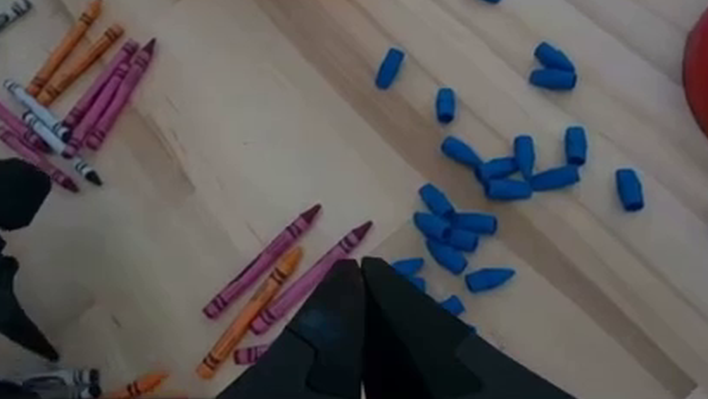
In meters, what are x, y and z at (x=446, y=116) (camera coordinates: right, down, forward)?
(0.054, -0.050, 0.340)

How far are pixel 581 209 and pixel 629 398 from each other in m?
0.10

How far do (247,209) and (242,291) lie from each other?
0.05m

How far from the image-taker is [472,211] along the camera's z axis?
0.32m

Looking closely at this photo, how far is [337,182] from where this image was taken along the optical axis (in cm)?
34.3

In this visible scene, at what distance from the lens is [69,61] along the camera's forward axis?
406 millimetres

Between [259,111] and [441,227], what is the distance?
0.465 ft

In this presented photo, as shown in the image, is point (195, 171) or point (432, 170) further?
point (195, 171)

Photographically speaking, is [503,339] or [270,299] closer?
[503,339]

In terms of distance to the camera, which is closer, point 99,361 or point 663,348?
point 663,348

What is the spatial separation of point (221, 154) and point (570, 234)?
0.21 m

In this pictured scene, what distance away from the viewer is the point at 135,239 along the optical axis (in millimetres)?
352

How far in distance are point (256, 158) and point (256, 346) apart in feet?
0.38

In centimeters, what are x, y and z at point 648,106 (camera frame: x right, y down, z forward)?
(16.4, -5.3, 32.9)

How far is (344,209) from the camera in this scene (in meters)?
0.34

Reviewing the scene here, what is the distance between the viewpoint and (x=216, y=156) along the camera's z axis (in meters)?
0.36

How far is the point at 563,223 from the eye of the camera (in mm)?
315

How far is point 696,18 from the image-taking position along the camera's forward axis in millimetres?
341

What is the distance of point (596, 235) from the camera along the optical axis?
311 millimetres

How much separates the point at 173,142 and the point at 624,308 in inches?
11.15

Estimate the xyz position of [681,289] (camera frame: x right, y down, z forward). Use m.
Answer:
(0.162, 0.045, 0.297)
